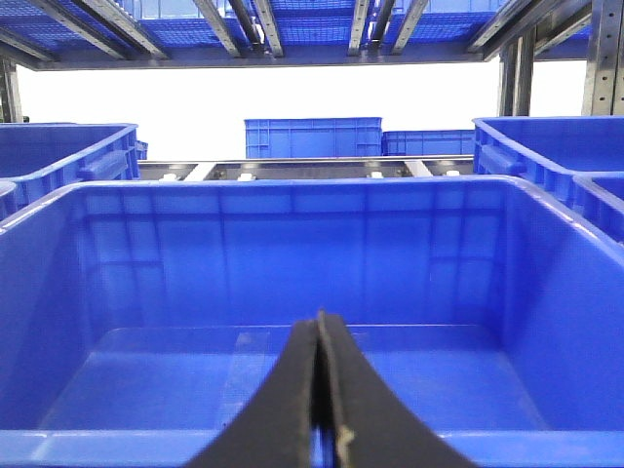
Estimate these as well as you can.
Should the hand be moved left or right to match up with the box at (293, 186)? left
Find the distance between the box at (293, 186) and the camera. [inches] 17.8in
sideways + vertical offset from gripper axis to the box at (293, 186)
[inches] 0.8in to the left and 2.2in down
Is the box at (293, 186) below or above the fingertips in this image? above
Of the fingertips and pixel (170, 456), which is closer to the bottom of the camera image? pixel (170, 456)
